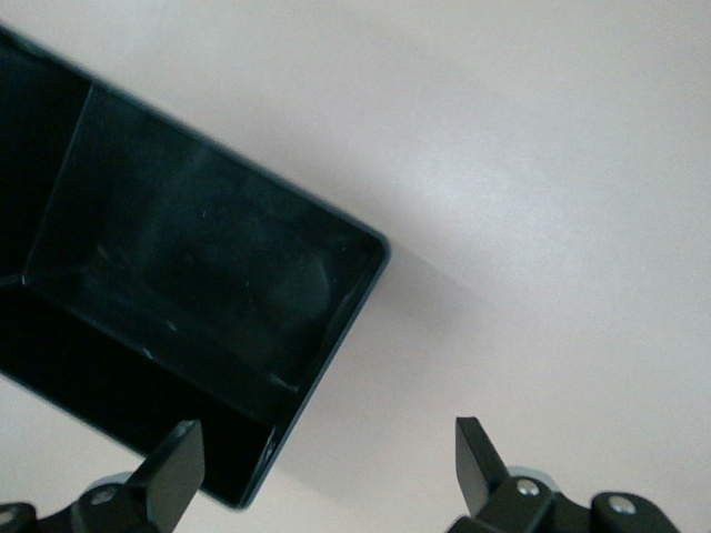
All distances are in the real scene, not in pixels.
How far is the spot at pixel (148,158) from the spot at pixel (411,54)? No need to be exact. 25 cm
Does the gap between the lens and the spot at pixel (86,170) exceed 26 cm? yes
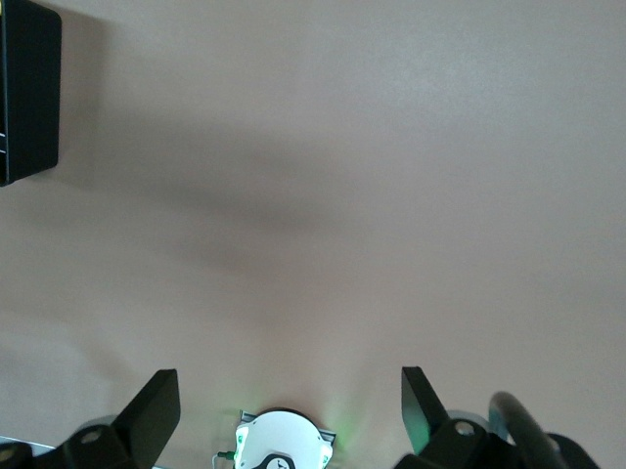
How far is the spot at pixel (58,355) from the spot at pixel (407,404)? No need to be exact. 81 cm
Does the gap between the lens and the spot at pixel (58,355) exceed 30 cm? yes
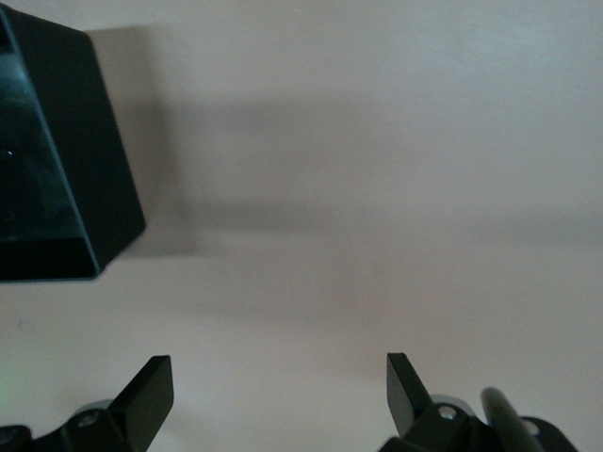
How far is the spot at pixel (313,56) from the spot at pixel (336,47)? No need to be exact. 2 cm
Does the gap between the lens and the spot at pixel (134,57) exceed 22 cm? yes
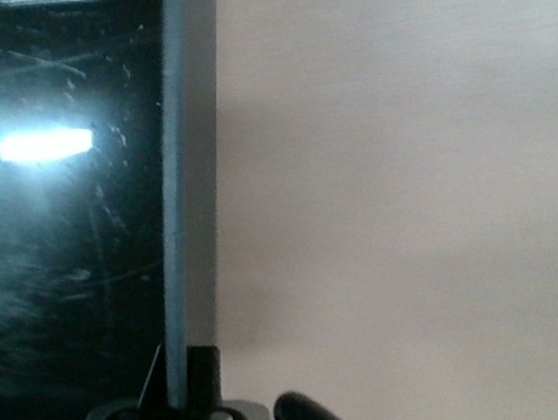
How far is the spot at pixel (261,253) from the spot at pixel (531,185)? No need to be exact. 12 cm
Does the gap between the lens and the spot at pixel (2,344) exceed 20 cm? yes
